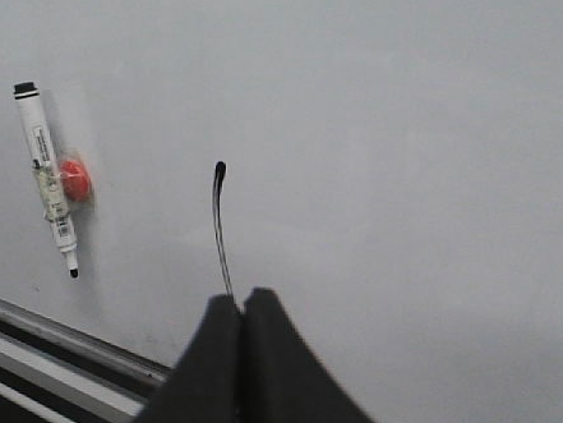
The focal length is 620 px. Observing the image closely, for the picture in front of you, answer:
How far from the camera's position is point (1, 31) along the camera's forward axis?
1.337ft

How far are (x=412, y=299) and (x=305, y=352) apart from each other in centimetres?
22.7

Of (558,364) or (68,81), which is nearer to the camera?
(558,364)

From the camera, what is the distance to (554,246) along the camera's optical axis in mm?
264

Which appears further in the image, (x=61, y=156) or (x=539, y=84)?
(x=61, y=156)

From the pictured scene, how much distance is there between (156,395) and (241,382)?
1.7 centimetres

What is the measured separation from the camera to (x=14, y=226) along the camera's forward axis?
19.13 inches

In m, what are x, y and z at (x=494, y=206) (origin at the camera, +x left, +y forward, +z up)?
(-0.090, 0.272, 0.003)

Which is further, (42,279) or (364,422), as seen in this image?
(42,279)

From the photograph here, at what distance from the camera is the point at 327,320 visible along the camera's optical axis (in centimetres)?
34.5

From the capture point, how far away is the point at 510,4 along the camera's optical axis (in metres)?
0.237

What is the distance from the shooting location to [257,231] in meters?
0.350

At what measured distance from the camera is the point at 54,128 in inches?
16.32

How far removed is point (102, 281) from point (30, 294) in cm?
10.1

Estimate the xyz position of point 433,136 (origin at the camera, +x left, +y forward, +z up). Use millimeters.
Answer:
(-66, 274, 33)

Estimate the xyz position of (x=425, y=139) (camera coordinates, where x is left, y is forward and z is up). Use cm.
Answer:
(-6.3, 27.7, 3.1)

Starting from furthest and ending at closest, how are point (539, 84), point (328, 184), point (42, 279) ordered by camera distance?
point (42, 279) > point (328, 184) > point (539, 84)

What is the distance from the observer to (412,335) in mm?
318

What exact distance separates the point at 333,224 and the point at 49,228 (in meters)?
0.245

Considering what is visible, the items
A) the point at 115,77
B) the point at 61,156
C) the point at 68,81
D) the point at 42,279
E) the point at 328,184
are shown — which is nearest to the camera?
the point at 328,184

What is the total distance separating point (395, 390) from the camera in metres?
0.338

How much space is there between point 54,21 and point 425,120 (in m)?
0.241

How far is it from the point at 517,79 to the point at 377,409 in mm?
192
